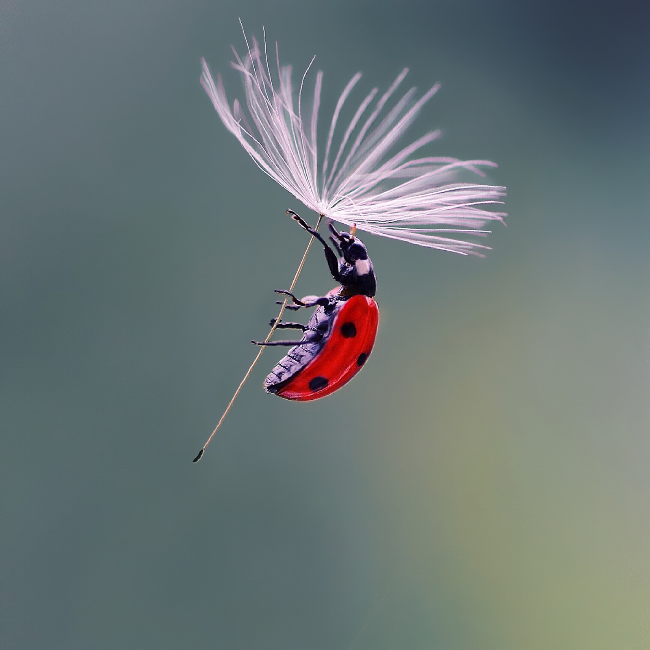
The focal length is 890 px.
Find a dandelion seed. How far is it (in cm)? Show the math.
Location: (353, 167)
Edge pixels: (203, 73), (483, 245)
Apparent span = sqrt((483 - 203)^2 + (245 - 73)^2) = 329 px
Actual span ≈ 1.4 cm
Depth = focal length * actual span / apparent span = 890 * 1.4 / 329 = 3.8 cm
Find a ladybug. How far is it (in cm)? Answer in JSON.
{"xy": [329, 324], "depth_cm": 3.5}
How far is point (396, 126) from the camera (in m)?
0.037
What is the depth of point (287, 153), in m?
0.036
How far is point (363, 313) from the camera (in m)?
0.035
